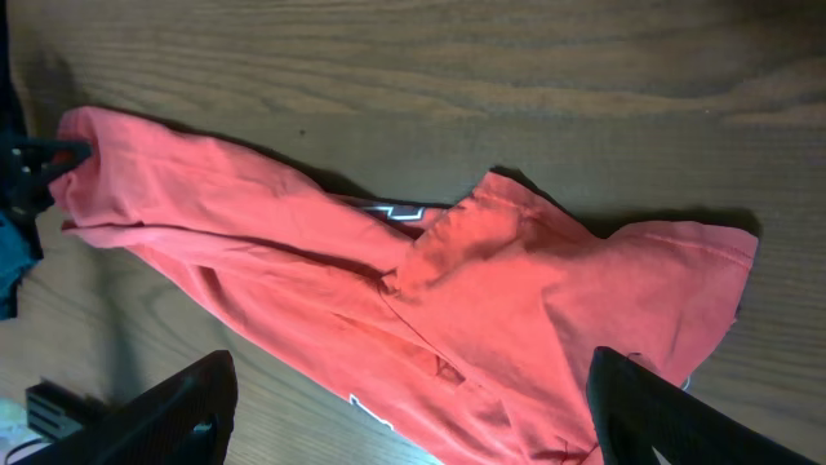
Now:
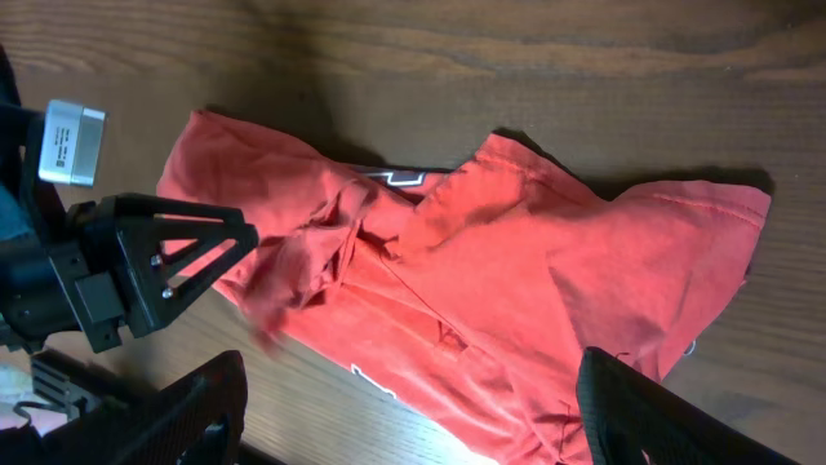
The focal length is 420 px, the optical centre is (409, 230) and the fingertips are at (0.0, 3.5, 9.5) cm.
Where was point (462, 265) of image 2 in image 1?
[460, 300]
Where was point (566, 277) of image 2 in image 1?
[562, 314]
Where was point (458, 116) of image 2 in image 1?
[453, 154]
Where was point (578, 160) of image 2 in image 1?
[572, 198]
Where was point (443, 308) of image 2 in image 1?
[440, 342]
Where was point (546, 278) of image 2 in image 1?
[542, 315]
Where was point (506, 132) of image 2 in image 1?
[503, 170]
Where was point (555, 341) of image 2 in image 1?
[552, 377]
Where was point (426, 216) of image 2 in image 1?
[425, 250]
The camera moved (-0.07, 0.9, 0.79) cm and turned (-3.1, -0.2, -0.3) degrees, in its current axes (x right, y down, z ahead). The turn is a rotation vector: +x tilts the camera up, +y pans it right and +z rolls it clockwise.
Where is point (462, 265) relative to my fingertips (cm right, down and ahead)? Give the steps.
Same point in image 1: (460, 300)
Lens distortion: small
Corrected for the turn = (460, 300) rotated by (3.1, 0.2, 0.3) degrees = (461, 277)
Parallax in y = 277 − 265 = 12 px
Pixels from centre = 277 − 230 = 47 px
Depth = (focal length × move down − pixels from centre × move ahead) ÷ parallax = (420 × 0.9 − 47 × 0.79) ÷ 12 = (378 − 37.13) ÷ 12 = 340.87 ÷ 12 = 28.4 cm
Right of the camera = (x − centre x) × depth ÷ focal length = (462 − 409) × 28.4 ÷ 420 = 3.6 cm
Down from the camera = (y − centre y) × depth ÷ focal length = (265 − 230) × 28.4 ÷ 420 = 2.4 cm
From the fingertips = (right, down, depth) − fingertips = (3.6, 2.4, 28.4) − (0.0, 3.5, 9.5) = (3.6, -1.1, 18.9) cm
Would closing now pinch that exact spot? no
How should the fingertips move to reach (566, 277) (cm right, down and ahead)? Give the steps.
Same point in image 1: (562, 314)
Lens distortion: small
Corrected for the turn = (562, 314) rotated by (3.1, 0.2, 0.3) degrees = (562, 291)
Parallax in y = 291 − 277 = 14 px
Pixels from centre = 291 − 230 = 61 px
Depth = (focal length × move down − pixels from centre × move ahead) ÷ parallax = (420 × 0.9 − 61 × 0.79) ÷ 14 = (378 − 48.19) ÷ 14 = 329.81 ÷ 14 = 23.6 cm
Right of the camera = (x − centre x) × depth ÷ focal length = (566 − 409) × 23.6 ÷ 420 = 8.8 cm
Down from the camera = (y − centre y) × depth ÷ focal length = (277 − 230) × 23.6 ÷ 420 = 2.6 cm
From the fingertips = (right, down, depth) − fingertips = (8.8, 2.6, 23.6) − (0.0, 3.5, 9.5) = (8.8, -0.9, 14.1) cm
Would closing now pinch that exact spot? no
